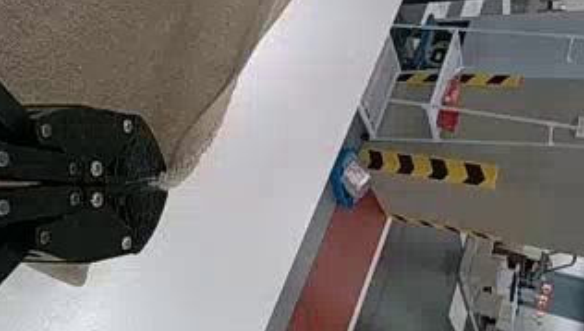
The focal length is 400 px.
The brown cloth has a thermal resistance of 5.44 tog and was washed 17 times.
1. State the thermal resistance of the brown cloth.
The thermal resistance of the brown cloth is 5.44 tog.
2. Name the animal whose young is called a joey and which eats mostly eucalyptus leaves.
The koala
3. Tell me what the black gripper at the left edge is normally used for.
It is used to grasp and hold objects so they can be picked up or moved.
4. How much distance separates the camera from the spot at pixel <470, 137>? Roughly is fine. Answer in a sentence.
Measured from the camera, the spot at pixel <470, 137> is 7 ft away.
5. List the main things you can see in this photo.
There is a black gripper, a brown cloth, a white tabletop, a blue container, yellow and black striped markings, a pale metal frame and a red floor strip.
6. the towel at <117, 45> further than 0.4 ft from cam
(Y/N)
Y
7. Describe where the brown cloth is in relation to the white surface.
The brown cloth is lying on the white surface.
